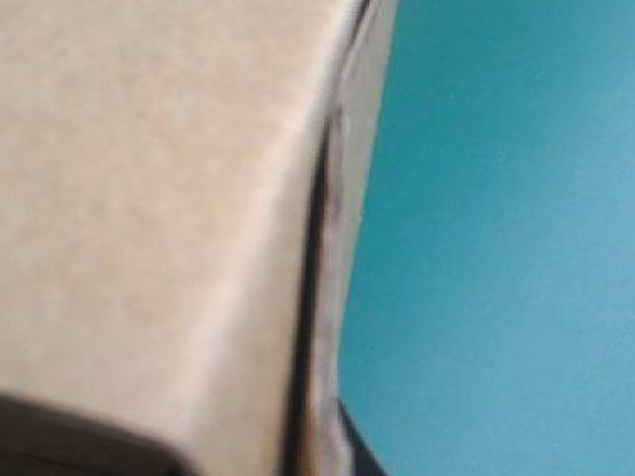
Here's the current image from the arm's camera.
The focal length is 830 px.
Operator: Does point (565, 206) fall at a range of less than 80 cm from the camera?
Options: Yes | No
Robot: Yes
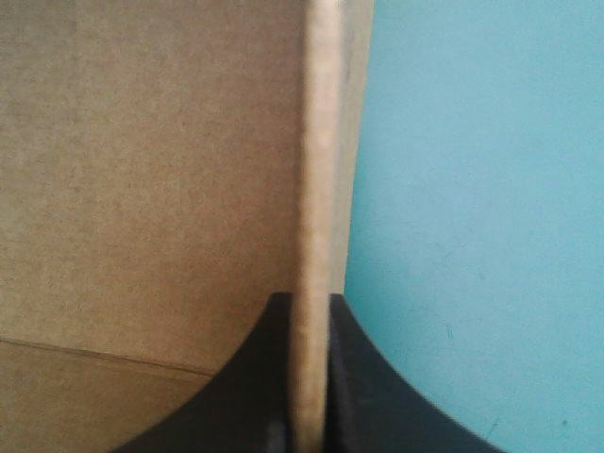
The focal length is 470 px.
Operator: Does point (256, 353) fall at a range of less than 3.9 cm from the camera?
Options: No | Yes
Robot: No
